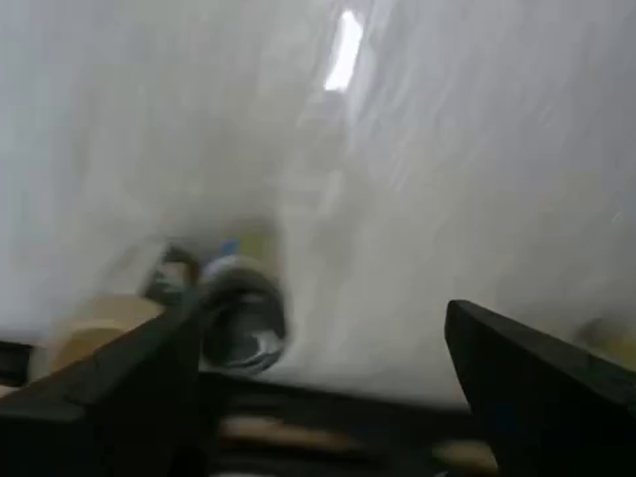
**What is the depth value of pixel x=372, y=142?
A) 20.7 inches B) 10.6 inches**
B)

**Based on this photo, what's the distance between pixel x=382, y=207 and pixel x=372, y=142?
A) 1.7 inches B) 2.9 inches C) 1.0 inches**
A)

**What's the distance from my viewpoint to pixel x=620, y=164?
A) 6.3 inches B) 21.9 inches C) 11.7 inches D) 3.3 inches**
C)

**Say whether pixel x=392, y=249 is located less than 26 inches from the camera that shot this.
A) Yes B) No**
A)

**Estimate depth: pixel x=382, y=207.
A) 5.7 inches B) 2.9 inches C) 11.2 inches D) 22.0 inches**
C)

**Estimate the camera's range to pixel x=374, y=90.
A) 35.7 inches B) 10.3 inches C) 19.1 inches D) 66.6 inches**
B)

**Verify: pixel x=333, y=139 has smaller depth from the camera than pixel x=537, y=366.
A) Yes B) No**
B)

